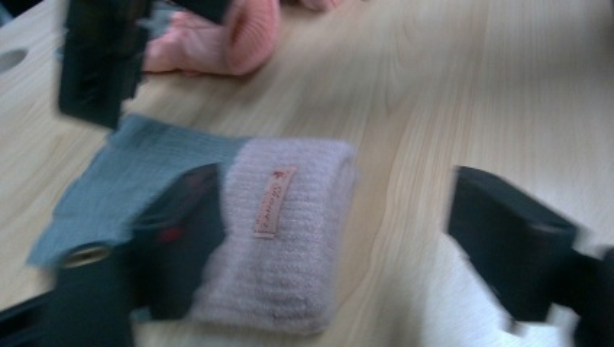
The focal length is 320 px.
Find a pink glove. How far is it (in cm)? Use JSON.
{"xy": [202, 46], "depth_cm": 20.9}
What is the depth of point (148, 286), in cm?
6.3
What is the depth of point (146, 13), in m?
0.152
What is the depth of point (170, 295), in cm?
6.3
